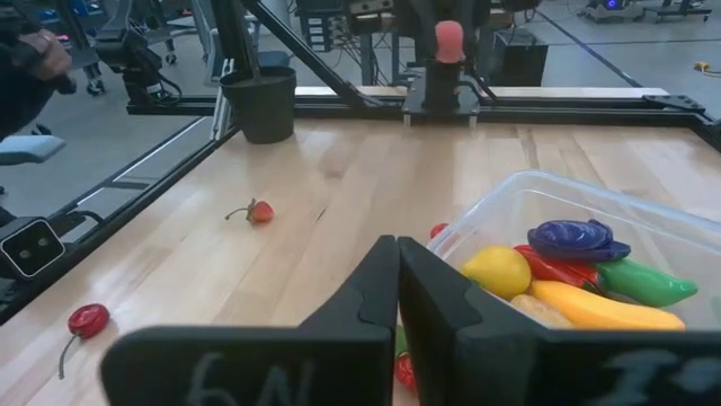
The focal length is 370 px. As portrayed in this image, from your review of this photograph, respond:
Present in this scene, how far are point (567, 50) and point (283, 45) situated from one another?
173.96 inches

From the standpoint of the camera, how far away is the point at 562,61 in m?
3.700

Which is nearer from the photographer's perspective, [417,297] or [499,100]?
[417,297]

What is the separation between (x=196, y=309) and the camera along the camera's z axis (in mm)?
313

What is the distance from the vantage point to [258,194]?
1.526 ft

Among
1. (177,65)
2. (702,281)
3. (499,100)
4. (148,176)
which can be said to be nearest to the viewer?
(702,281)

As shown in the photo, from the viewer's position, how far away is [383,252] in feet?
0.300

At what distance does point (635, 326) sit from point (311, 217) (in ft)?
0.996

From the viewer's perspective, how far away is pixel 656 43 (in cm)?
399.4

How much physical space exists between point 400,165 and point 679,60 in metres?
4.369

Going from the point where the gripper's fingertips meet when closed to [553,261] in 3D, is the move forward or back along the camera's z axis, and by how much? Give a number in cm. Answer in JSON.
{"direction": "forward", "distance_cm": 17.8}

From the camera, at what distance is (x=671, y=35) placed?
4.208 metres

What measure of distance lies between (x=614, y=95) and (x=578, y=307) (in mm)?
543

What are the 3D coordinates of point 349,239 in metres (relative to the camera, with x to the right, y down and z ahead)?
(-0.010, 0.040, 0.379)

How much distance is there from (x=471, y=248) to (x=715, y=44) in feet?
17.293

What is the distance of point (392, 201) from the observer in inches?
16.98

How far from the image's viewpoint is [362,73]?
6.543ft

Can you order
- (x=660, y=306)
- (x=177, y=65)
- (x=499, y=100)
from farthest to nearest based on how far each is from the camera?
(x=177, y=65), (x=499, y=100), (x=660, y=306)

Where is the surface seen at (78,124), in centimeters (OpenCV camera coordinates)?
(-253.8, -68.6, 326.3)

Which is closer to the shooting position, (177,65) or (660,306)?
(660,306)

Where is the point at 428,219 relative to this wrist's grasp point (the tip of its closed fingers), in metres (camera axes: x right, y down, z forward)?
(0.065, 0.002, 0.288)

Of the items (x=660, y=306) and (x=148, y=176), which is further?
(x=148, y=176)

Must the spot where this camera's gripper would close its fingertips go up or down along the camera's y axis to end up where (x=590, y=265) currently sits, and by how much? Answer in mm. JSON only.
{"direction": "down", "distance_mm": 32}

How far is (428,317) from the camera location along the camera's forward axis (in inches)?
2.80

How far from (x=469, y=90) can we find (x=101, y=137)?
328.1 centimetres

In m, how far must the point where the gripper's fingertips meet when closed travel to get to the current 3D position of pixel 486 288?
0.196

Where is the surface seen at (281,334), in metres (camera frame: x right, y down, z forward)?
(-0.007, 0.013, 0.034)
